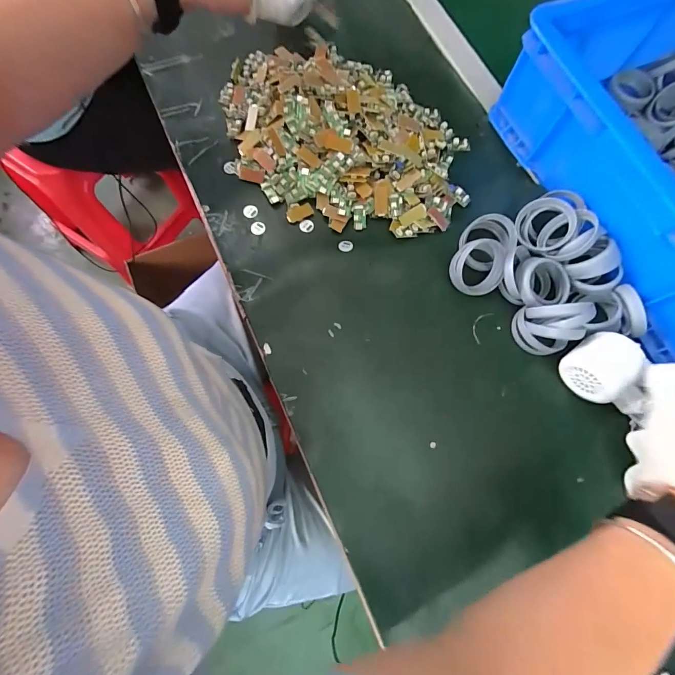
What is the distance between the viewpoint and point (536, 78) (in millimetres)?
389

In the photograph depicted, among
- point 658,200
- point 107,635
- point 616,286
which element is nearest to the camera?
point 107,635

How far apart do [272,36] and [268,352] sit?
1.541 ft

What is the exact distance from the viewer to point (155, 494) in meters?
0.197

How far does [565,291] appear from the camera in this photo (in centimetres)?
39.5

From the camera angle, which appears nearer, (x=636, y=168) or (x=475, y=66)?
(x=636, y=168)

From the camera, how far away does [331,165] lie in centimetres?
41.1

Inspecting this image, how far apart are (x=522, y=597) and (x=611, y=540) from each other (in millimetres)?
74

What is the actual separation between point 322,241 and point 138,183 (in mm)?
1273

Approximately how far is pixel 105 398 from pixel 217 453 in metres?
0.075

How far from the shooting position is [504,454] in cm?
38.9

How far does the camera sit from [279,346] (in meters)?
0.382

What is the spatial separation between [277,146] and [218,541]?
41.0 cm

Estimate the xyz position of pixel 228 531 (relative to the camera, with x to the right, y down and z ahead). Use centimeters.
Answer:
(-6.7, 11.9, 21.6)

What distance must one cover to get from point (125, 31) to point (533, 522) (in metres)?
0.620

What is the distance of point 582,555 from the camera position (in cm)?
24.8

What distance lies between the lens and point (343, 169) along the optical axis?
1.355 feet

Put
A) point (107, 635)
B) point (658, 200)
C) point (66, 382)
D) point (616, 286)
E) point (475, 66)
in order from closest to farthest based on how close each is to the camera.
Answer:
point (107, 635)
point (66, 382)
point (658, 200)
point (616, 286)
point (475, 66)

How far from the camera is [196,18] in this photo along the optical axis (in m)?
0.496

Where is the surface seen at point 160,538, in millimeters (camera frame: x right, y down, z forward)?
(-94, 107, 188)

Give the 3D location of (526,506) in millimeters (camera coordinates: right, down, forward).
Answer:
(197, 177, 369)

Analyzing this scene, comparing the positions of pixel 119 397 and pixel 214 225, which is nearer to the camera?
pixel 119 397
